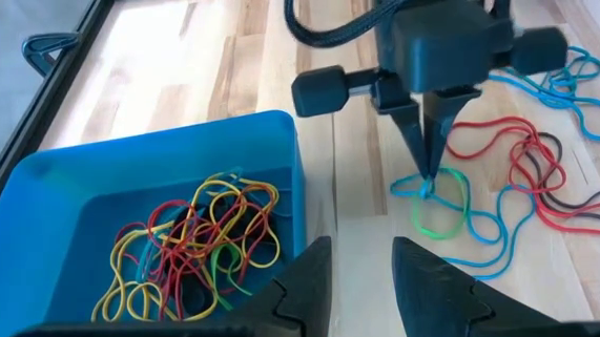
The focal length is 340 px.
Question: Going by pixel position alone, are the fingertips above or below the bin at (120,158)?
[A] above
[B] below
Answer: B

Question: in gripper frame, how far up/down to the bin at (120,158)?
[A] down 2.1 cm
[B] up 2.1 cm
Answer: A

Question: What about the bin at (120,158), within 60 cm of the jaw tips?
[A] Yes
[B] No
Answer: A

